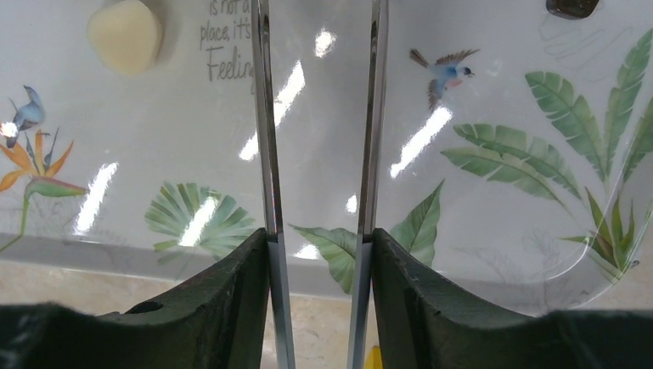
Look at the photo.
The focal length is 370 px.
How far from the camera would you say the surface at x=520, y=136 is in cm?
18.2
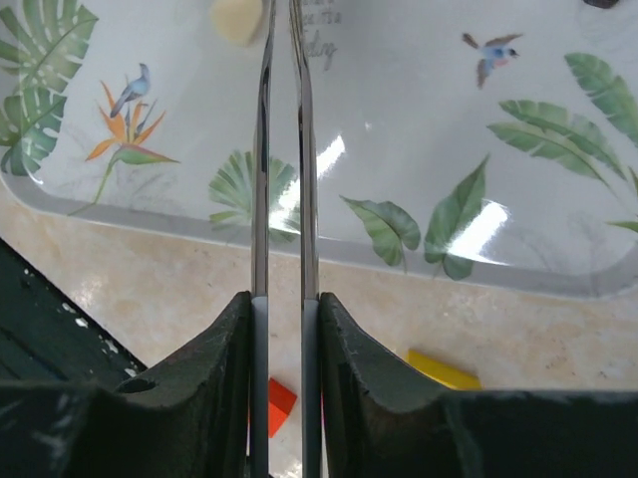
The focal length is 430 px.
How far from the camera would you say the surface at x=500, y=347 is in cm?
28.1
